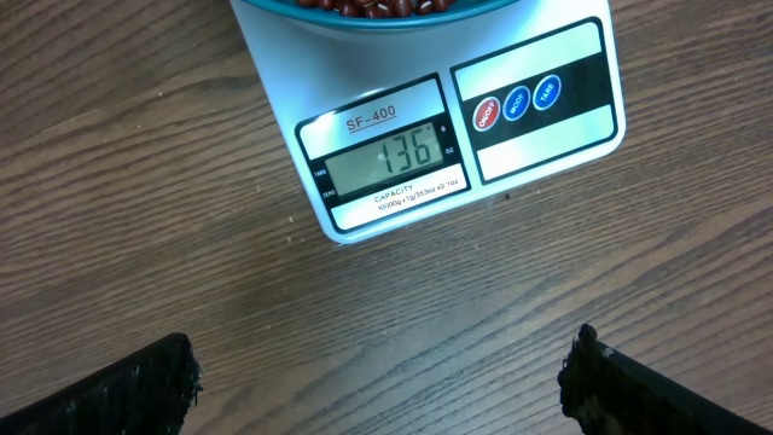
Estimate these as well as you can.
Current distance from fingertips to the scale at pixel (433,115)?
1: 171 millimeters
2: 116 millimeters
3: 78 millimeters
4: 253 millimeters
2
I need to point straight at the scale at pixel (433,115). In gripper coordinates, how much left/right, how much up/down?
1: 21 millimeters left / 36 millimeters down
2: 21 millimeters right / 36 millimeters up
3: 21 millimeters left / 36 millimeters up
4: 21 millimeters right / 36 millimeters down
2
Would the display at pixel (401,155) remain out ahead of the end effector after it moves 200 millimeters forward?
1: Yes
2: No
2
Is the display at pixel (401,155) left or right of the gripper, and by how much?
7 millimeters right
